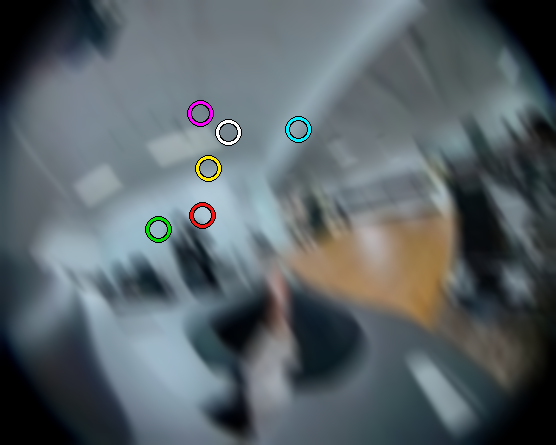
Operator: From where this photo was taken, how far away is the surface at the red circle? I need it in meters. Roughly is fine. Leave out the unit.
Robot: 3.0
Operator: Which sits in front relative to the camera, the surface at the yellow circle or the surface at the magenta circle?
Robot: surface at the magenta circle
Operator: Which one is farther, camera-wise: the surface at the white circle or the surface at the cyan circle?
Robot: surface at the white circle
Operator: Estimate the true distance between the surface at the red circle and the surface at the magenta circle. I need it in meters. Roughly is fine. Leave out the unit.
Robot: 2.3
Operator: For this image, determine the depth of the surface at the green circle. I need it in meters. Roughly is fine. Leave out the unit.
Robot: 2.6
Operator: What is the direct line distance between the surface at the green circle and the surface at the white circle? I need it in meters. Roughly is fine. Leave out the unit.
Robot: 3.0
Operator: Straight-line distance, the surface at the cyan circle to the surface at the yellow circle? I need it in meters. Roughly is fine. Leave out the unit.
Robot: 2.5
